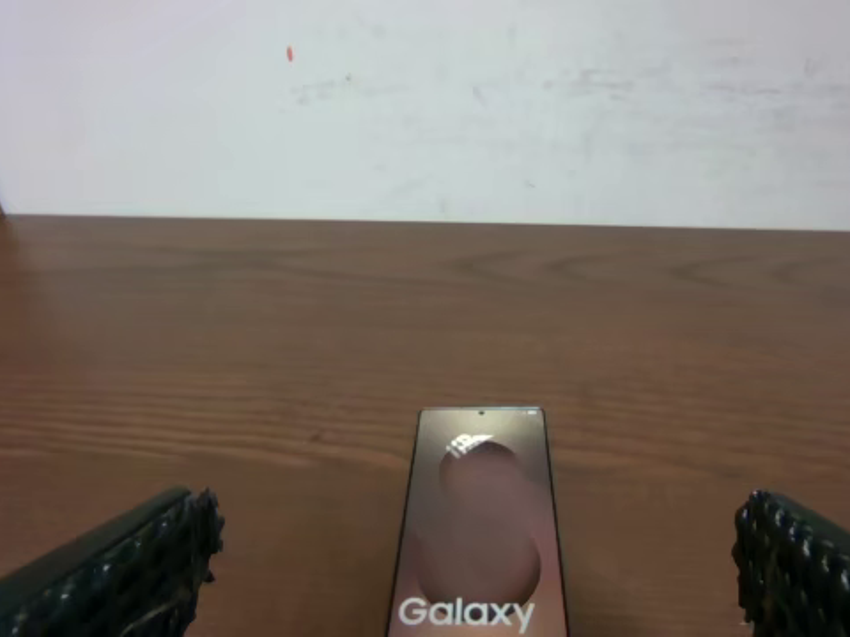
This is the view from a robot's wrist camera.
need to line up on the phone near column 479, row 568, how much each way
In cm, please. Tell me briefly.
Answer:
You'd go 0.1 centimeters right and 14.3 centimeters down.
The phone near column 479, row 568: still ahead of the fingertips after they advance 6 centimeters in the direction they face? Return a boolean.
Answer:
True
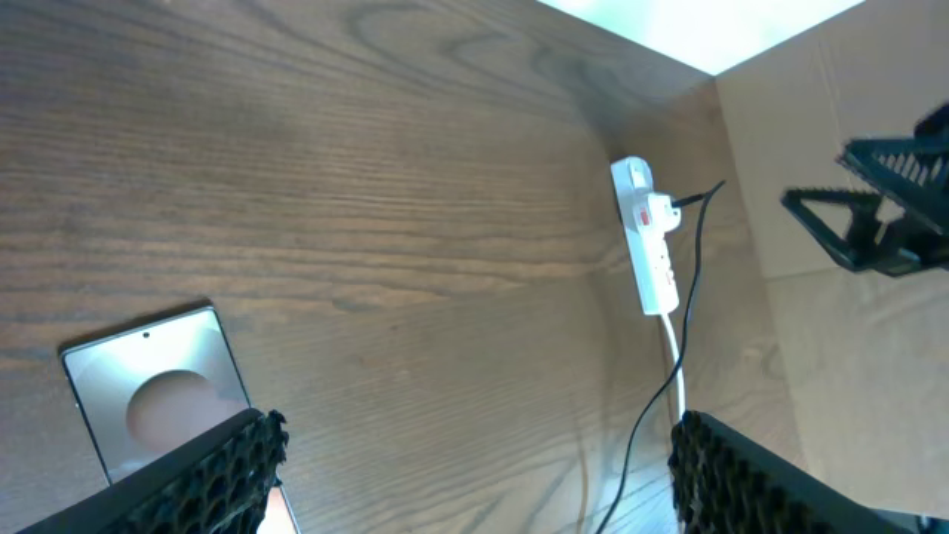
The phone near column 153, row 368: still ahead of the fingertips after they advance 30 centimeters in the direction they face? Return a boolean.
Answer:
False
